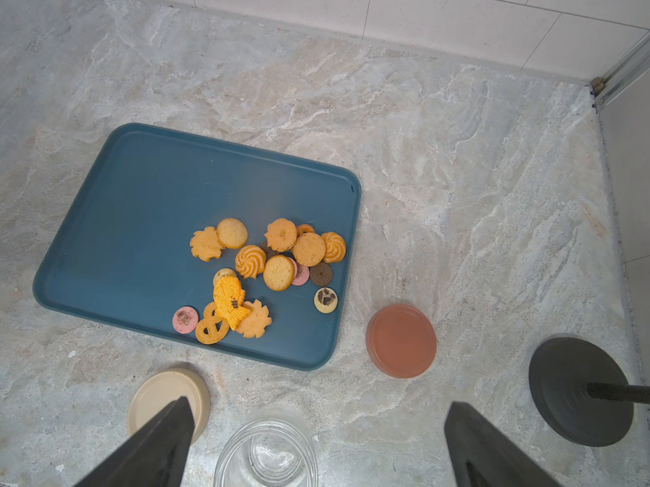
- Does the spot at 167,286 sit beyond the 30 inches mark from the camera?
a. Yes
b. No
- b
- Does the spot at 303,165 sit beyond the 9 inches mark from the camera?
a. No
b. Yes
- b
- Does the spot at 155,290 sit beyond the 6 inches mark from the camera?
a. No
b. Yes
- b
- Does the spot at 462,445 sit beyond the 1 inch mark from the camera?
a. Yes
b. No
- a
